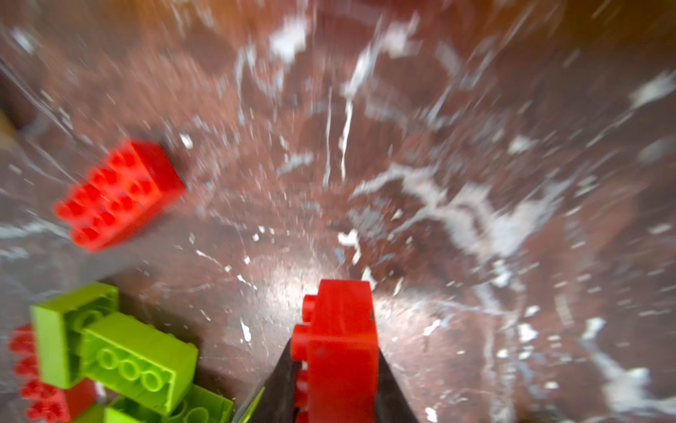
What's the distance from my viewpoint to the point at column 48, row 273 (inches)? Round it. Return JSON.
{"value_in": 7}
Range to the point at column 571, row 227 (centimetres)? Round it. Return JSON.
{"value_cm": 11}
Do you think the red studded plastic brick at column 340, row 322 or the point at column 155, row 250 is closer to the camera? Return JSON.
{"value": "red studded plastic brick at column 340, row 322"}
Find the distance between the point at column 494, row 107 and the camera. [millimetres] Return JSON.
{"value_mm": 108}
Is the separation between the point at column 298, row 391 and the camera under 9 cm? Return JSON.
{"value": true}
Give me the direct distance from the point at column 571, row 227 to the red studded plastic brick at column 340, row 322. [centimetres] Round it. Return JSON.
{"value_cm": 12}
